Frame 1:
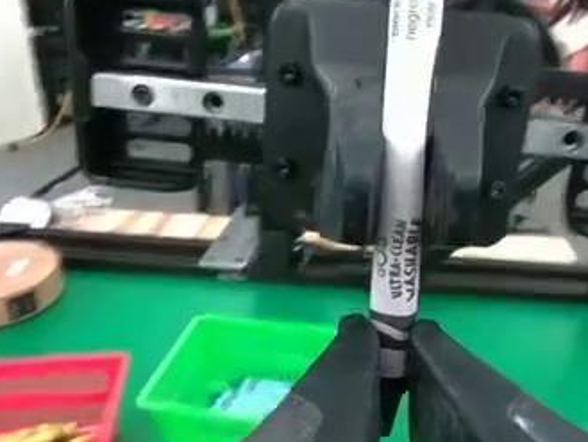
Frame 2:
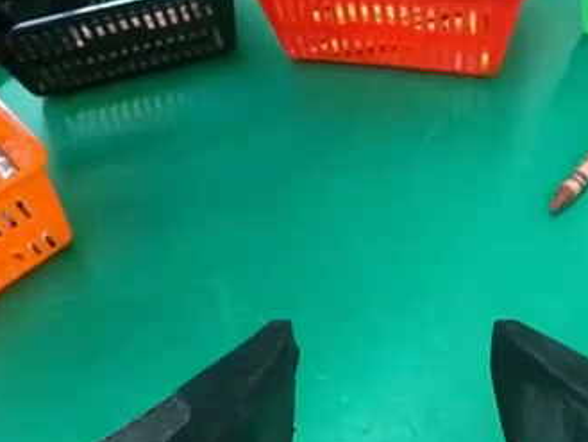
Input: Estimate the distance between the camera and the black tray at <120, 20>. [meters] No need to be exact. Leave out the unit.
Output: 0.33
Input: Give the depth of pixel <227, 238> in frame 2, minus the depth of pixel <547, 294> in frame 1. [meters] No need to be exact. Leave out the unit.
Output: -0.30
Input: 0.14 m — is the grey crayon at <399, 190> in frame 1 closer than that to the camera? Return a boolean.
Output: true
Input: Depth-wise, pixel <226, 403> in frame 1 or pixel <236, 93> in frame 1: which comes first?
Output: pixel <236, 93> in frame 1
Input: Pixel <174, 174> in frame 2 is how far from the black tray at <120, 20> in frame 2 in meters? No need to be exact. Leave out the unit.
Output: 0.09
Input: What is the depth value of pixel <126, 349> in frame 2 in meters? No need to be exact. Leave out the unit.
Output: 0.24
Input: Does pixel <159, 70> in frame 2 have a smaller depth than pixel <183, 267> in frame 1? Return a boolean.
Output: true
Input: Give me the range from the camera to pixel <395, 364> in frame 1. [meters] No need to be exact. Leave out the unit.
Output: 0.09
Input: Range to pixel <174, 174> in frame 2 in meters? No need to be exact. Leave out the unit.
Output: 0.30
